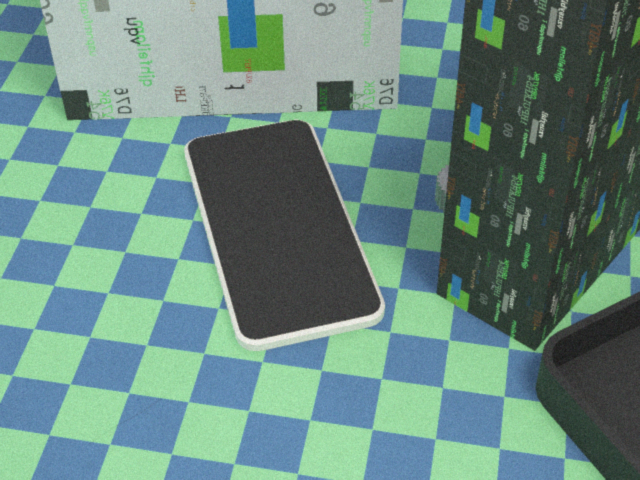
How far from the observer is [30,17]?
760 millimetres

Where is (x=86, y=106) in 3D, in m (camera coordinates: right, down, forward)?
(-0.140, -0.080, 0.678)

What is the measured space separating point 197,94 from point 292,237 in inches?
4.91

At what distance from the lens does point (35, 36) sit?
745mm

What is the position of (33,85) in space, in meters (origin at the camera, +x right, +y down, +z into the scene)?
(-0.180, -0.097, 0.710)

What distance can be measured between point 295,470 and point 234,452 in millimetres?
30

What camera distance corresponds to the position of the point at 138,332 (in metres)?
0.572

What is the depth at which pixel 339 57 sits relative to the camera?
0.660 meters

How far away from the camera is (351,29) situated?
2.119 ft

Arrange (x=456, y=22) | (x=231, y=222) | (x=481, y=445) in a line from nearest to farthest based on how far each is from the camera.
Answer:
(x=481, y=445), (x=231, y=222), (x=456, y=22)

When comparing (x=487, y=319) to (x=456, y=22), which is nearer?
(x=487, y=319)

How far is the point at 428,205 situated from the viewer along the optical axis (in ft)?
2.076

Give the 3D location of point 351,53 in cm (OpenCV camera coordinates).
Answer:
(1.8, -10.8, 65.8)

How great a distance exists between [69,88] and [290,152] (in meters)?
0.137

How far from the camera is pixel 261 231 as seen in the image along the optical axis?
1.997 feet

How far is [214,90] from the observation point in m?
0.673

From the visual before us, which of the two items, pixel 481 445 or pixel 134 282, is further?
pixel 134 282

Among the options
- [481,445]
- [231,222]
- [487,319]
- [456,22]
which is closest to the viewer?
[481,445]

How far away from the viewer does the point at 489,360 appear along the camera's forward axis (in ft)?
1.830

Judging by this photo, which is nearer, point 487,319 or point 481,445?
point 481,445

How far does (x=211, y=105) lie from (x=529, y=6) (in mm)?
286

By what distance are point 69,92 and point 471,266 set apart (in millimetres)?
270

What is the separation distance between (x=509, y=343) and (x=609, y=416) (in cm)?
6.2
